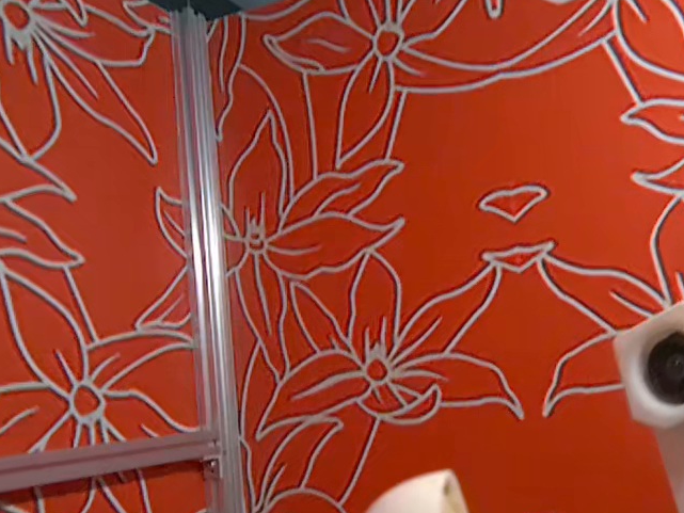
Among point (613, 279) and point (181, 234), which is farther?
point (181, 234)

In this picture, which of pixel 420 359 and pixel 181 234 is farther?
pixel 181 234

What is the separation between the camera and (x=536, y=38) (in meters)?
0.855

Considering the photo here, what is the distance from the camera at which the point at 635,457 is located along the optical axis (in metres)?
0.740

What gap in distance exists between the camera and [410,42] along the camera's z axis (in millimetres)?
947

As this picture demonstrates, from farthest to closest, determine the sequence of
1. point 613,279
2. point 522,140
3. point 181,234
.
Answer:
point 181,234, point 522,140, point 613,279

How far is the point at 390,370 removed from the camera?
0.921 metres

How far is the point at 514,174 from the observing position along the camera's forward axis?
85.3 centimetres

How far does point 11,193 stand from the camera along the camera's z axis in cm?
87.4

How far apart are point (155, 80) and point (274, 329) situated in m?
0.332

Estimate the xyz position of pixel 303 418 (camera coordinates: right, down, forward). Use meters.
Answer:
(-0.042, 0.201, 0.984)

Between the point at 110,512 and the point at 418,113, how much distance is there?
1.852 ft

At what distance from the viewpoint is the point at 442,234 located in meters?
0.899

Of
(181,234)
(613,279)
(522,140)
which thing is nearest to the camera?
(613,279)

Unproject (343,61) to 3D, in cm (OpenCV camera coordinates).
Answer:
(1.5, -23.1, 99.9)

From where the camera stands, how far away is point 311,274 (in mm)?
998

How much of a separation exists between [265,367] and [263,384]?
0.022 meters

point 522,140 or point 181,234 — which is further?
point 181,234

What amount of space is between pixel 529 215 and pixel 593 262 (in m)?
0.095

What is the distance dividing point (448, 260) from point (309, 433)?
0.286m

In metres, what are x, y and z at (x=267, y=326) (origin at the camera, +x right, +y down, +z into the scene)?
(-0.088, 0.091, 1.028)

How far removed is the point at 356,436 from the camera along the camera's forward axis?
0.939 metres

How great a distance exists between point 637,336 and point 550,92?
2.247ft
